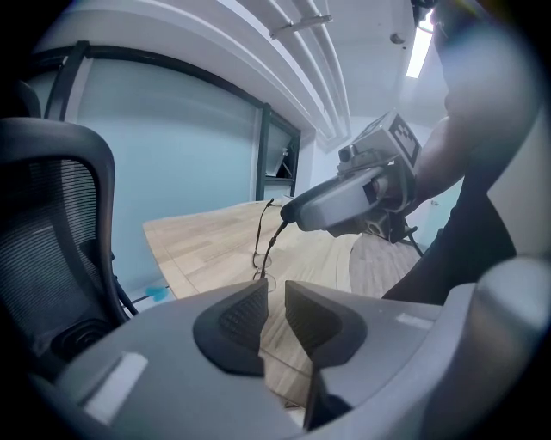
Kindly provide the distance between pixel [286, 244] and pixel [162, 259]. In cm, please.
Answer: 37.1 cm.
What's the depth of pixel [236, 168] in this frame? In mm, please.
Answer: 1320 mm.
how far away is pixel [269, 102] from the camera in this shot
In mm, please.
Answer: 1304 mm.
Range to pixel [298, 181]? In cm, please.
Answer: 241.2 cm.
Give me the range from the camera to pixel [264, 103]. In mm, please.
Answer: 1307 mm.
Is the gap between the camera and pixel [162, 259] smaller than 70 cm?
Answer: Yes.
